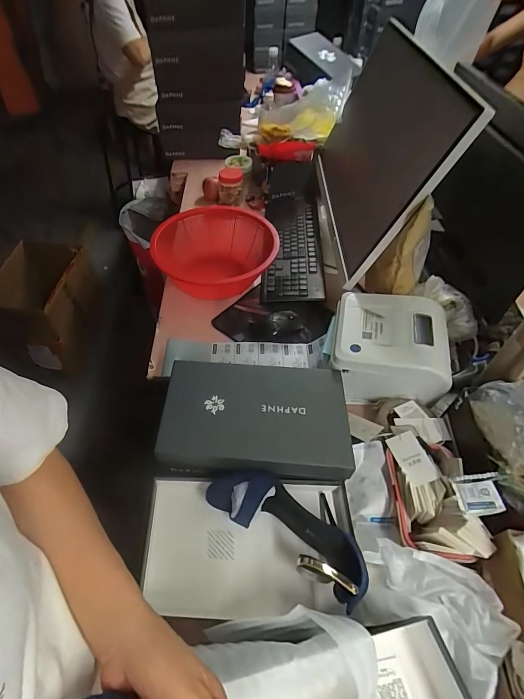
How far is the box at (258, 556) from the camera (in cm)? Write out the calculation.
Endpoints: (141, 583), (331, 584)
Physical span ≈ 28.9 cm
Span in pixels = √((331 − 141)² + (584 − 583)²) = 190 px
Focal length ≈ 360 px
Depth = focal length × physical span / span in pixels = 360 × 28.9 / 190 = 54.8 cm
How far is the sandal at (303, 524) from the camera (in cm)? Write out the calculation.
Endpoints: (223, 474), (367, 589)
Physical span ≈ 27.1 cm
Span in pixels = √((367 − 223)² + (589 − 474)²) = 184 px
Depth = focal length × physical span / span in pixels = 360 × 27.1 / 184 = 53.0 cm
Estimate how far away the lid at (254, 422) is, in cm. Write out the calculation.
Endpoints: (160, 423), (351, 438)
Physical span ≈ 33.1 cm
Span in pixels = √((351 − 160)² + (438 − 423)²) = 192 px
Depth = focal length × physical span / span in pixels = 360 × 33.1 / 192 = 62.1 cm
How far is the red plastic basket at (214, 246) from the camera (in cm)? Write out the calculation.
Endpoints: (149, 250), (278, 250)
Physical span ≈ 31.8 cm
Span in pixels = 278 − 149 = 129 px
Depth = focal length × physical span / span in pixels = 360 × 31.8 / 129 = 88.7 cm
